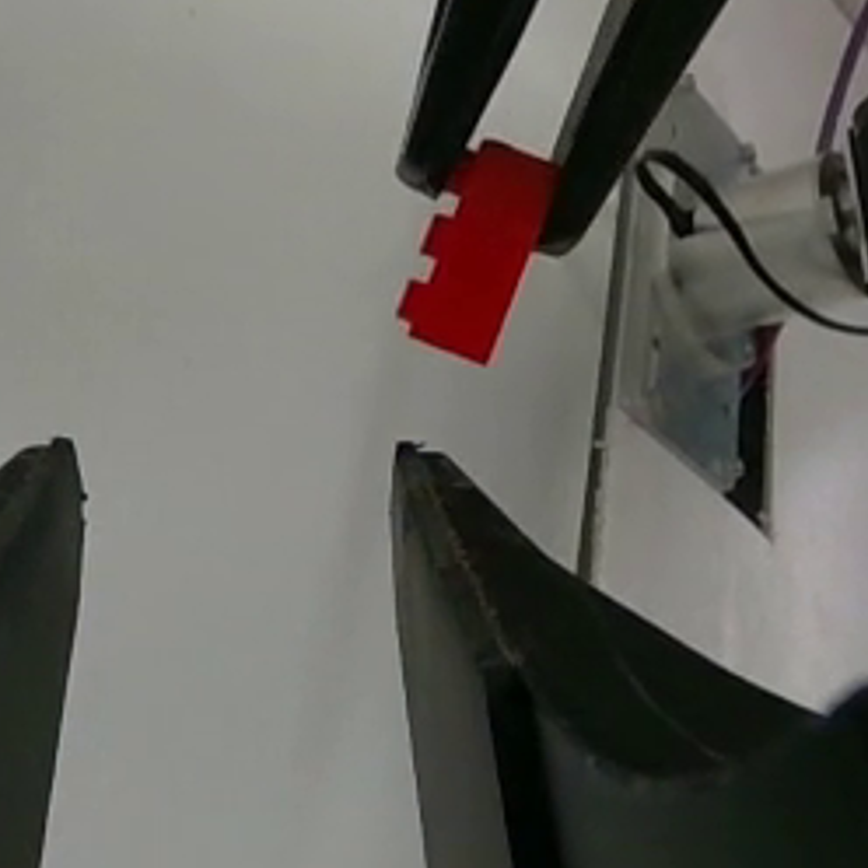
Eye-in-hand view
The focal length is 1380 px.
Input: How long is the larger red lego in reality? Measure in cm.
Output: 2.4 cm.
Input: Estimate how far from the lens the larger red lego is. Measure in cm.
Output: 15.2 cm.
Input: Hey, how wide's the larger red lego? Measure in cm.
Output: 1.2 cm.
